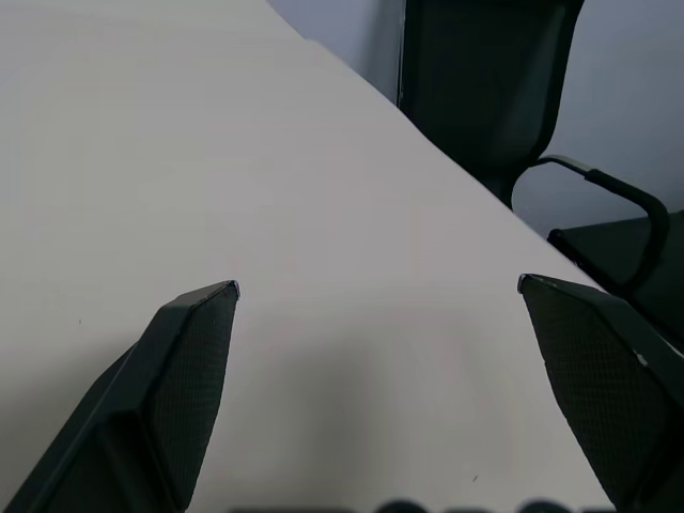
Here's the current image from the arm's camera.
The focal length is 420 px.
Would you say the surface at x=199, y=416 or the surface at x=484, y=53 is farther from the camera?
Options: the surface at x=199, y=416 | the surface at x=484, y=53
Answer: the surface at x=484, y=53
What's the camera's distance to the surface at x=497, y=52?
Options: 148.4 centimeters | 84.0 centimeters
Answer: 84.0 centimeters
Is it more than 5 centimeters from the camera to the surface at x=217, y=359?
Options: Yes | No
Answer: Yes
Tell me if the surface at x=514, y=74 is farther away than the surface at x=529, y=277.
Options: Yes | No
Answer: Yes
